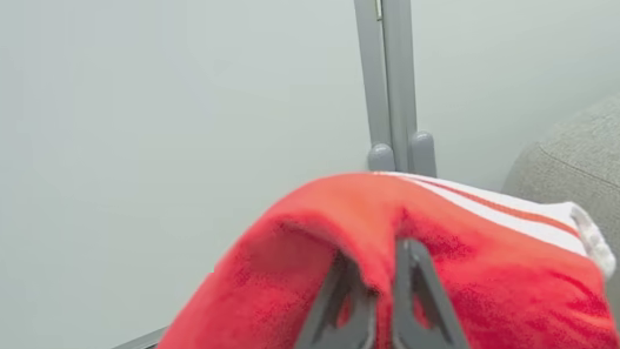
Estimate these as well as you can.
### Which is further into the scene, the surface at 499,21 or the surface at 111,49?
As for the surface at 499,21 and the surface at 111,49, the farther away is the surface at 499,21.

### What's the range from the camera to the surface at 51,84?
The depth at the surface at 51,84 is 24.4 inches.

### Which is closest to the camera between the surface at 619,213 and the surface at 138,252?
Comparing the surface at 619,213 with the surface at 138,252, the nearer to the camera is the surface at 619,213.

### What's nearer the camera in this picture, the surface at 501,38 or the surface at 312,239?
Of the surface at 501,38 and the surface at 312,239, the one in front from the camera's view is the surface at 312,239.

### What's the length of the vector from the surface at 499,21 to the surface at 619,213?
The surface at 619,213 lies at a distance from the surface at 499,21 of about 17.7 inches.

